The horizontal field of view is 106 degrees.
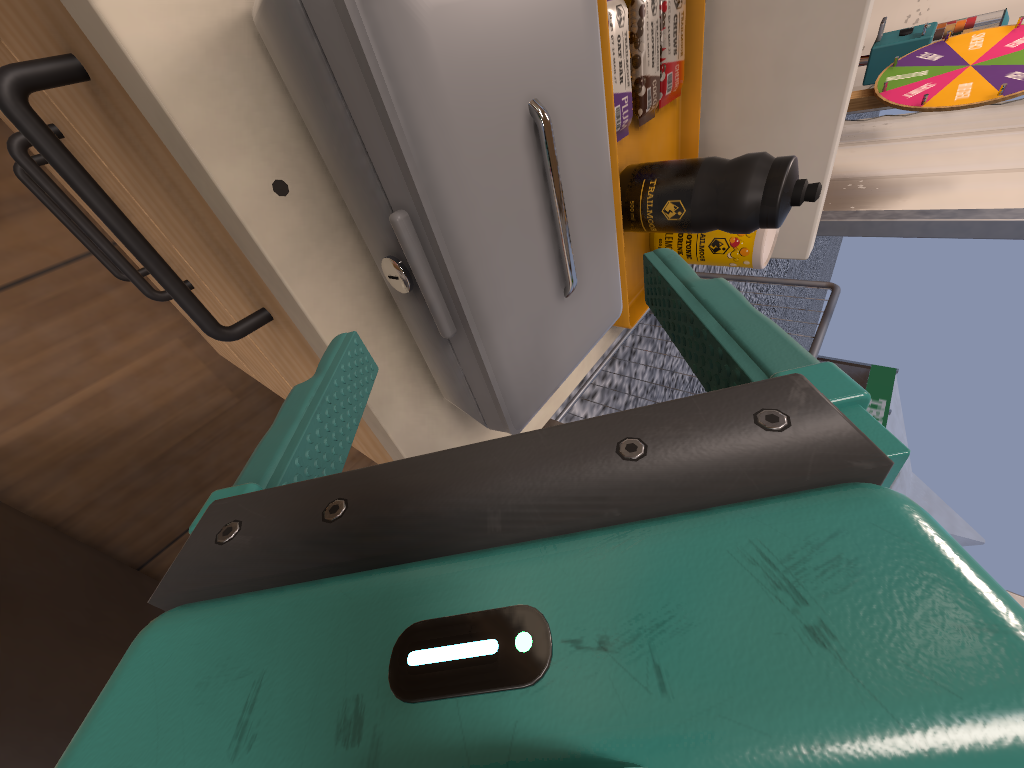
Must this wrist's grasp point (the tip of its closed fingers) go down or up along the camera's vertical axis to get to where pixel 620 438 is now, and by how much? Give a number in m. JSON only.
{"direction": "down", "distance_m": 0.035}

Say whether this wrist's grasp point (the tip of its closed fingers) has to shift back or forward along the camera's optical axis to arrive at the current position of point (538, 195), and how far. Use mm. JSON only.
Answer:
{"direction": "forward", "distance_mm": 64}

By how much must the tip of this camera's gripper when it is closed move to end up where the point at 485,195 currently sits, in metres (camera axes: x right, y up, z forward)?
(-0.008, 0.064, 0.036)

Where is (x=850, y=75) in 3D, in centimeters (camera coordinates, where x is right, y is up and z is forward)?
(37.0, 33.7, 42.1)

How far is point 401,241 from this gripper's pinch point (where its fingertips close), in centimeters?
7.0

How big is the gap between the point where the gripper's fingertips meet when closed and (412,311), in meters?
0.109

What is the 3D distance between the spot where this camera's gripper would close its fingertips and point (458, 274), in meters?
0.054

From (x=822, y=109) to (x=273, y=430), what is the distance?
2.105 feet

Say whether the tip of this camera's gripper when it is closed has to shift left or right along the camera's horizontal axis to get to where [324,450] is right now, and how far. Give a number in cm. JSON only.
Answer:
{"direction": "left", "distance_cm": 5.1}

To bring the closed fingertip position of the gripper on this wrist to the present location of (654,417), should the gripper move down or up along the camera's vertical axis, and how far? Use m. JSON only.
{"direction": "down", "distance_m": 0.032}

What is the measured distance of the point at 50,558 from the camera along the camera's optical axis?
2.304ft

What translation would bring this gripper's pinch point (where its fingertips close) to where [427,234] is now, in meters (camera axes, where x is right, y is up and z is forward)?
(-0.035, 0.043, 0.029)

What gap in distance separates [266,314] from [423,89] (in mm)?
234

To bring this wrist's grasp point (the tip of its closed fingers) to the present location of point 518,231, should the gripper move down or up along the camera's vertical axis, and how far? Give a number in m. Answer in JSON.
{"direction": "up", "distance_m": 0.056}

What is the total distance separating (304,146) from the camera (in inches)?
7.67

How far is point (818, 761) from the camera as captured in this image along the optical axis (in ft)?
0.105

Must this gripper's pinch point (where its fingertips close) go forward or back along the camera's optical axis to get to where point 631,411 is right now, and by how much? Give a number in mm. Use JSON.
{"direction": "back", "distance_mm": 85}

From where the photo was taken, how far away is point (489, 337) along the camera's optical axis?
21.7 cm

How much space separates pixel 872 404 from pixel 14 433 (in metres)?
10.560

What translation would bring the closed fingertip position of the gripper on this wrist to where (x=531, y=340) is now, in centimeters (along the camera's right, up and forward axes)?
(1.7, 0.1, 9.4)
